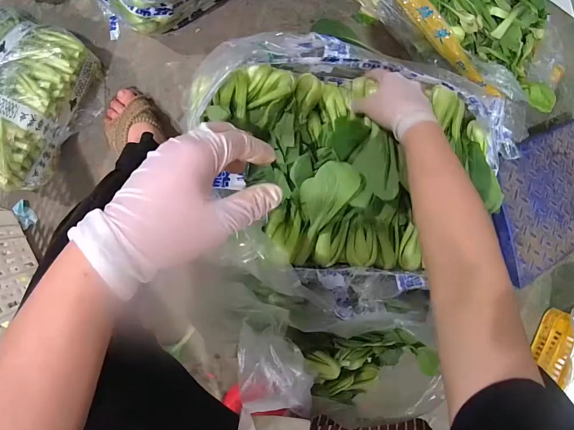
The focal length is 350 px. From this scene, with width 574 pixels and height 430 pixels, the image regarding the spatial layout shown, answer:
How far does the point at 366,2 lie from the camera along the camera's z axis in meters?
0.600

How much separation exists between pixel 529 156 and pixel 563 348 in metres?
0.495

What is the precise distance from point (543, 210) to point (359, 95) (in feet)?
1.711

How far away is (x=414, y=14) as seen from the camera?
1.848 ft

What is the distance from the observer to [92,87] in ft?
1.960

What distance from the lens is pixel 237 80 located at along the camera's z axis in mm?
478

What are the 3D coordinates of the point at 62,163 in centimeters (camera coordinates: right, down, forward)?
(-46.1, -11.9, 61.4)

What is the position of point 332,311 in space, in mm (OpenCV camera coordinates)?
(66, 138, 488)

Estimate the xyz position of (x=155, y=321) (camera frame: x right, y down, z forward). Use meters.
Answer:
(-0.262, 0.208, 0.638)

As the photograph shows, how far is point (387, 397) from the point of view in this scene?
1.866ft

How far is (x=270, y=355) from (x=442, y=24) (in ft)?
2.134

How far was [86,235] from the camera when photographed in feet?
0.610

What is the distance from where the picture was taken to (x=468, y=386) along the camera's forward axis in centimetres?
23.2

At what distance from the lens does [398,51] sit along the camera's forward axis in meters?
0.661

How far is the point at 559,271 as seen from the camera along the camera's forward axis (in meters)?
0.751

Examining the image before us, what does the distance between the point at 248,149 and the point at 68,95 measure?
49.6 centimetres
